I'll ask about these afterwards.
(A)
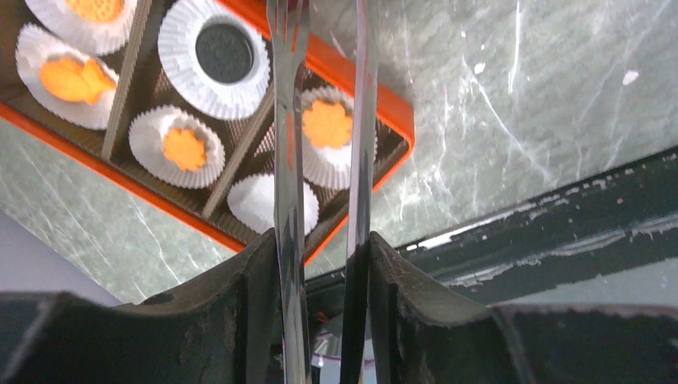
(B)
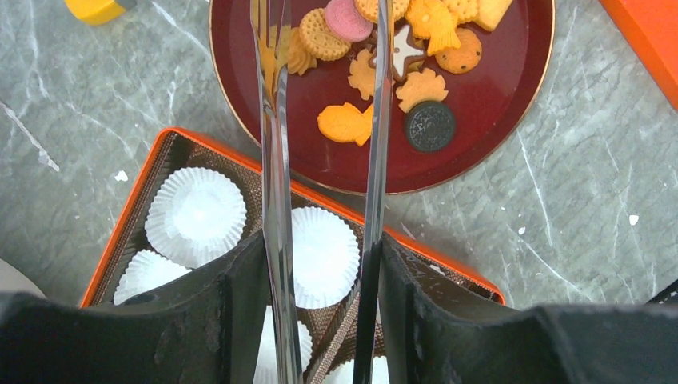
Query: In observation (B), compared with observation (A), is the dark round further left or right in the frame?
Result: right
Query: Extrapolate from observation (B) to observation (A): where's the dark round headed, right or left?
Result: left
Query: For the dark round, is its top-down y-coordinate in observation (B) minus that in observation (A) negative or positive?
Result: positive
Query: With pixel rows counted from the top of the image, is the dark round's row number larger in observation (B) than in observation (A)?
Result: yes
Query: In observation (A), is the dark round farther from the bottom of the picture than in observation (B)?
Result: yes
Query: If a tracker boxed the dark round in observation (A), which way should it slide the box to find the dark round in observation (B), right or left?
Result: right
